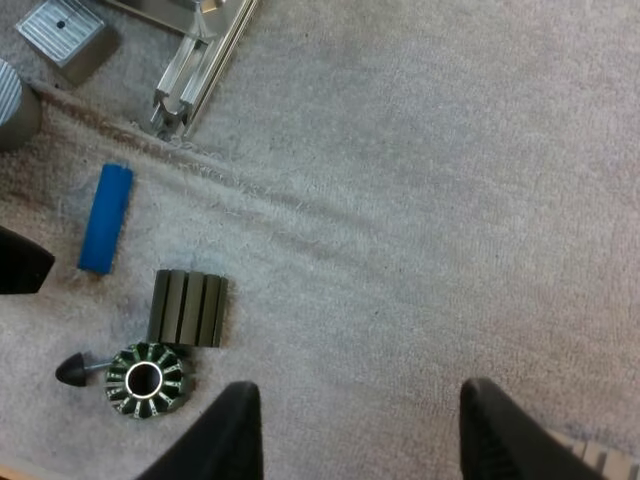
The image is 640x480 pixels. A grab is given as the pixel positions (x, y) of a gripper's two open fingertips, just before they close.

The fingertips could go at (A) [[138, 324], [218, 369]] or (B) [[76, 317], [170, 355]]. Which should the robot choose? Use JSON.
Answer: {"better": "A", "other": "finger_hits_object"}

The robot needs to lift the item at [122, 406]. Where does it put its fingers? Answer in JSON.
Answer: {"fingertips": [[131, 325], [234, 364]]}

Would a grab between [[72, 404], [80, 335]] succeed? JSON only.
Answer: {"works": true}

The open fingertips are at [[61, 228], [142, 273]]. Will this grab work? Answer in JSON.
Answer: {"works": true}

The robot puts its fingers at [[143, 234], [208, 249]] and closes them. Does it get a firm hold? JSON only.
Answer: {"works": false, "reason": "misses"}

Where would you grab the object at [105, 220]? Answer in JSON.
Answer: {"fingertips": [[75, 215], [142, 226]]}

